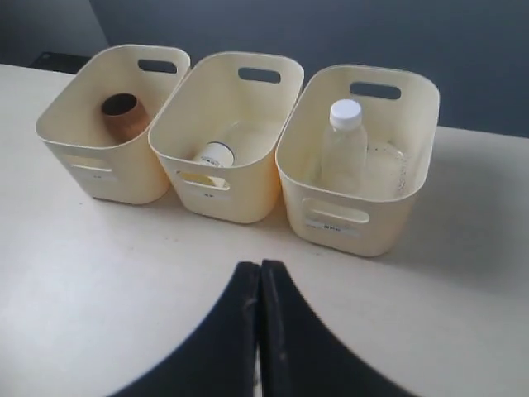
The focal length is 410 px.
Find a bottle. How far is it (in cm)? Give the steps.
Location: (344, 145)
Edges: (322, 144), (366, 148)
Span in the image = sqrt((366 - 322)^2 + (148 - 144)^2) = 44 px
Real span ≈ 6.1 cm
Depth = focal length * real span / span in the image = 410 * 6.1 / 44 = 56.8 cm
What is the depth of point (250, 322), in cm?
8.4
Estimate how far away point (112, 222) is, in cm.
63.1
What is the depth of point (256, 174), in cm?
50.7
